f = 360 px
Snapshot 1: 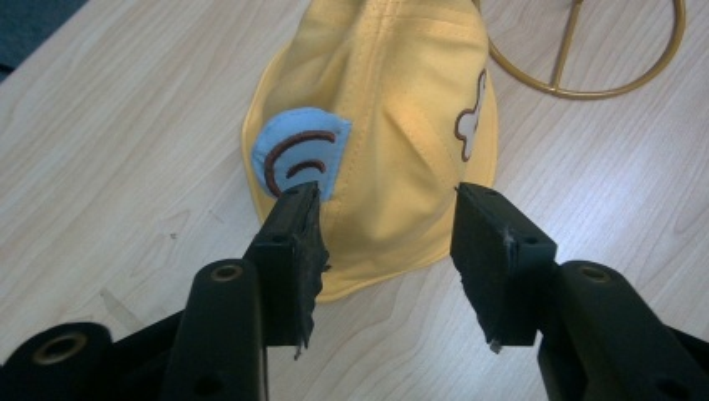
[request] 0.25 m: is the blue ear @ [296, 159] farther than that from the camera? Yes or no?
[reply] No
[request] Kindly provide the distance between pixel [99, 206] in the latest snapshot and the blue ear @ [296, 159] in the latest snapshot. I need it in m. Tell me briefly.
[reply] Close to 0.219 m.
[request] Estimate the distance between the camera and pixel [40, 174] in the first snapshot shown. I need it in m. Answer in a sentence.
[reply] It's 0.283 m away.
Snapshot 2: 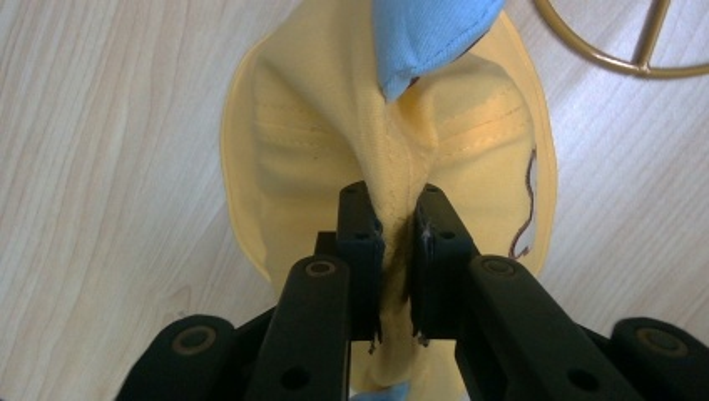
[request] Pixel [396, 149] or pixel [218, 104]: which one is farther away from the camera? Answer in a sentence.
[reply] Pixel [218, 104] sits farther back.
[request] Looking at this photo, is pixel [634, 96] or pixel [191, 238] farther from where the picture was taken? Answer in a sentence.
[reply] Pixel [191, 238] is further away.
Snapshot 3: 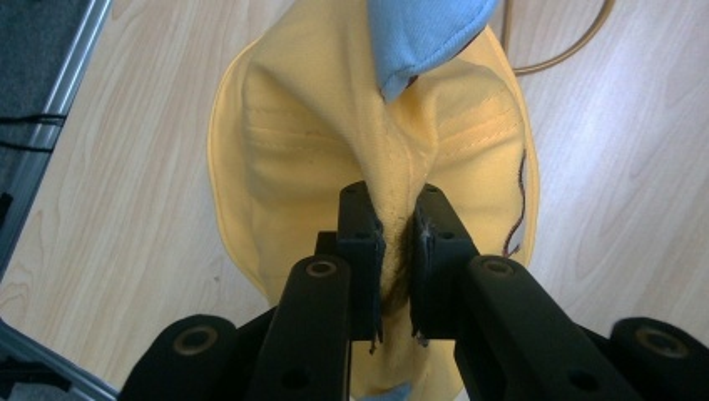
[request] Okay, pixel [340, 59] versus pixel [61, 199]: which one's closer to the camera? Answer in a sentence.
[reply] Pixel [340, 59] is closest.
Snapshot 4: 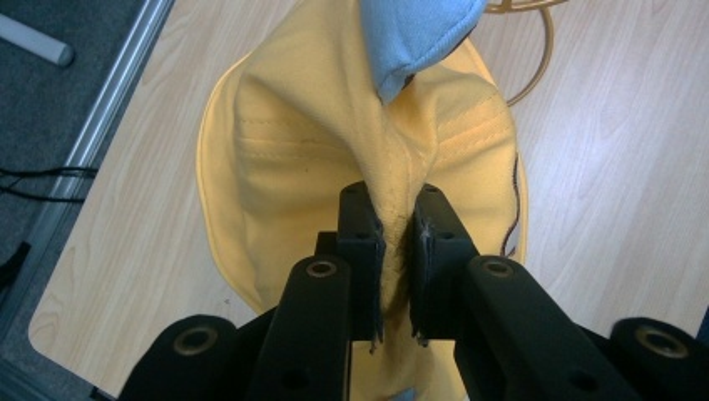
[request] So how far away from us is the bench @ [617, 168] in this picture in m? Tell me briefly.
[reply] About 0.325 m.
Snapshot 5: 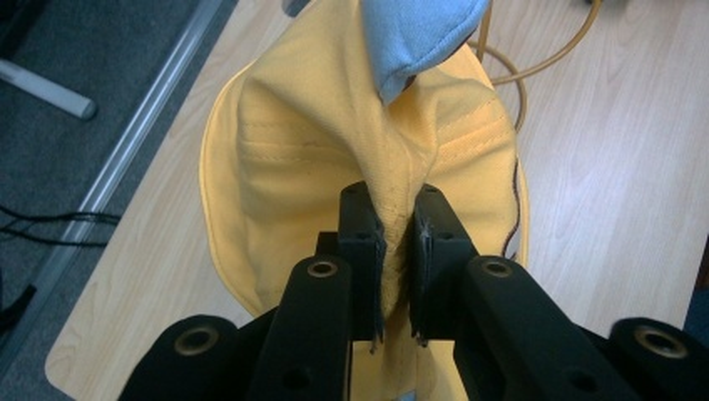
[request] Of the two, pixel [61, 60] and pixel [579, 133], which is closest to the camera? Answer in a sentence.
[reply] I'd say pixel [579, 133].
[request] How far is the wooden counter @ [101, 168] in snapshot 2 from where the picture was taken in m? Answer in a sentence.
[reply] It's about 0.227 m away.
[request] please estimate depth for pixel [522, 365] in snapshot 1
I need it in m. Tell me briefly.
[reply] Somewhere near 0.238 m.
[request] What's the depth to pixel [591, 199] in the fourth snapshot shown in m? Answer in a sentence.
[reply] I'd say 0.327 m.
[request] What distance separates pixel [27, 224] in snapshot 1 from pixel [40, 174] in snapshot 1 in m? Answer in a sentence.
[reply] It comes to 0.040 m.
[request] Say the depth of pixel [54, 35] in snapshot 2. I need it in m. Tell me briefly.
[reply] Approximately 0.212 m.
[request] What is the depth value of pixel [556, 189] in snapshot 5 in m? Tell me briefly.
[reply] 0.378 m.
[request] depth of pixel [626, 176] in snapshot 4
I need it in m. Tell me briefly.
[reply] 0.324 m from the camera.
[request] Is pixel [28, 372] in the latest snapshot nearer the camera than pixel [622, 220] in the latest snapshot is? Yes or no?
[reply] No
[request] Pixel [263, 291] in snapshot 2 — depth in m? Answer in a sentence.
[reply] It's about 0.234 m away.
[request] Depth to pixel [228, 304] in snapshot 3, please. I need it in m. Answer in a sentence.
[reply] Its depth is about 0.331 m.
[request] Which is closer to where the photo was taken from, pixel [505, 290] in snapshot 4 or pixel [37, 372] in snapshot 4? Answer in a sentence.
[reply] That's pixel [505, 290] in snapshot 4.
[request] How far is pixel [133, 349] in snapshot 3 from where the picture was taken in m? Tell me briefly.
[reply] 0.346 m from the camera.
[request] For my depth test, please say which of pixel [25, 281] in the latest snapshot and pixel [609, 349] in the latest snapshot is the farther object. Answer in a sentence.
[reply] Pixel [25, 281] in the latest snapshot, it's more distant.
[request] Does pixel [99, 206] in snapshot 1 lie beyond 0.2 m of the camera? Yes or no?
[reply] Yes
